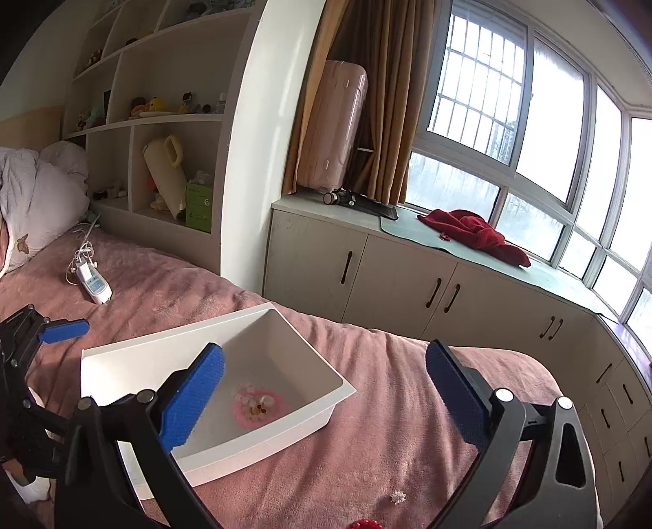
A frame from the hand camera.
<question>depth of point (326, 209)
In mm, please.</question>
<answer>943 mm</answer>
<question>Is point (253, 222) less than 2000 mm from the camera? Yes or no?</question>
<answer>Yes</answer>
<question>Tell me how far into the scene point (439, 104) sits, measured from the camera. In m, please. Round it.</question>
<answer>1.08 m</answer>
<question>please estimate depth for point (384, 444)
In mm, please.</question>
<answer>271 mm</answer>
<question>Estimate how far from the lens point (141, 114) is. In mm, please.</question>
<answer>468 mm</answer>
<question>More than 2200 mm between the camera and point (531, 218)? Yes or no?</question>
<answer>No</answer>
